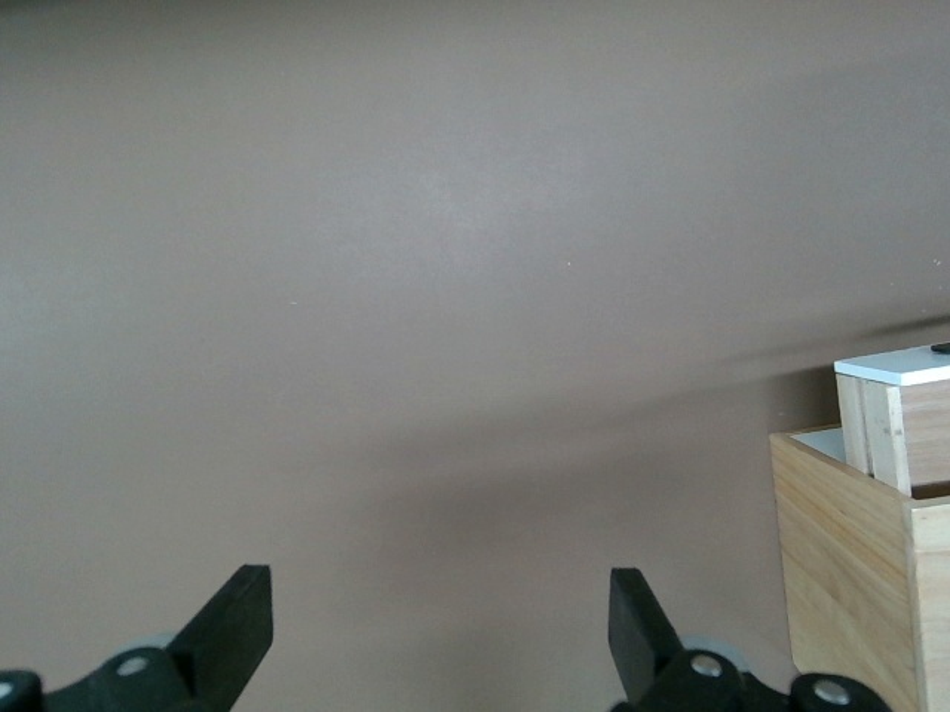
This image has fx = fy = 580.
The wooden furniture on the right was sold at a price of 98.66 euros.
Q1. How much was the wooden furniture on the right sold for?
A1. 98.66 euros

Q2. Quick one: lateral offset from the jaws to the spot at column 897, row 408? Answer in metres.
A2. right by 0.306

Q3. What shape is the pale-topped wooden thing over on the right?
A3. It is box-shaped, with a flat top and straight edges.

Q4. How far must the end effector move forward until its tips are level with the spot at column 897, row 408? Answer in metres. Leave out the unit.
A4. 0.242

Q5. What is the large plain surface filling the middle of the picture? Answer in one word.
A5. Wall

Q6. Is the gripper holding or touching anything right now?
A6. No, nothing

